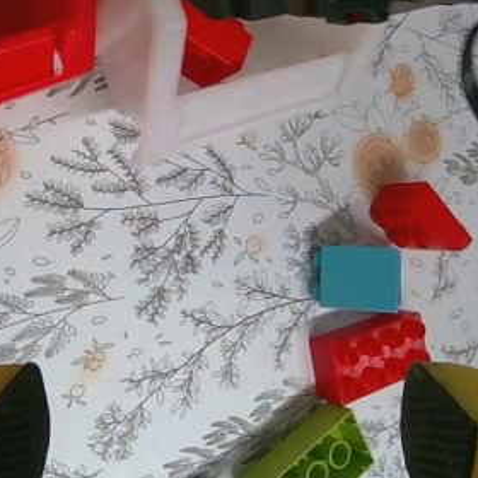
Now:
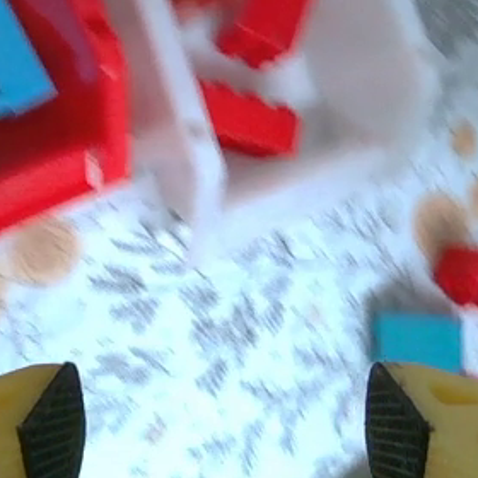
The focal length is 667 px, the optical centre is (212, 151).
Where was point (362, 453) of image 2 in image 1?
[303, 387]
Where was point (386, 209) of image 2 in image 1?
[328, 144]
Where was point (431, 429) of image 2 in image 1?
on the gripper
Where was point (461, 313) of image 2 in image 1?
[399, 251]
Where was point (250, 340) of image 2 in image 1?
[192, 268]
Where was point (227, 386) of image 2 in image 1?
[169, 315]
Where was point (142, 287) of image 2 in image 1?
[82, 207]
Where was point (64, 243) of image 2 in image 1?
out of view
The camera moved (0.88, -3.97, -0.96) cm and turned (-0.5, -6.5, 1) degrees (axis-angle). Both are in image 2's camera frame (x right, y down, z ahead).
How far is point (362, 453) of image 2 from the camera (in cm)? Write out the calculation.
Same point in image 1: (303, 387)
Lens distortion: small
With the camera's turn undone = (303, 387) rotated by (0.5, 6.5, -1) degrees = (385, 383)
Shift in y = 383 - 453 = -70 px
Pixels from centre = 383 - 151 = 232 px
Depth = (focal length · move down - pixels from centre · move ahead) / shift = (667 · (-3.97) - 232 · (-0.96)) / (-70) = (-2647.99 - (-222.72)) / (-70) = -2425.27 / (-70) = 34.6 cm
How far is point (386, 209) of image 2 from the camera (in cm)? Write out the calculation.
Same point in image 1: (328, 144)
Lens distortion: small
With the camera's turn undone = (328, 144) rotated by (0.5, 6.5, -1) degrees = (408, 135)
Shift in y = 135 - 209 = -74 px
Pixels from centre = 135 - 151 = -16 px
Depth = (focal length · move down - pixels from centre · move ahead) / shift = (667 · (-3.97) - (-16) · (-0.96)) / (-74) = (-2647.99 - 15.36) / (-74) = -2663.35 / (-74) = 36.0 cm
